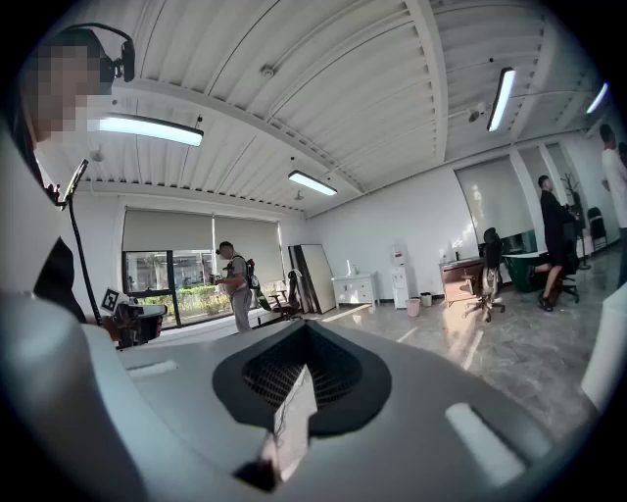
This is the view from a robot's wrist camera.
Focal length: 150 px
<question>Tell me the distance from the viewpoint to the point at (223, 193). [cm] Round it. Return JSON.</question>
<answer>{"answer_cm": 279}</answer>
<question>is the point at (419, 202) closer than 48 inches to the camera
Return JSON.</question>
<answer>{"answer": false}</answer>
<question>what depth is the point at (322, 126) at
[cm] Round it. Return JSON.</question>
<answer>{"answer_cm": 165}</answer>
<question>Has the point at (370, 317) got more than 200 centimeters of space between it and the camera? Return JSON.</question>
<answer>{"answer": true}</answer>
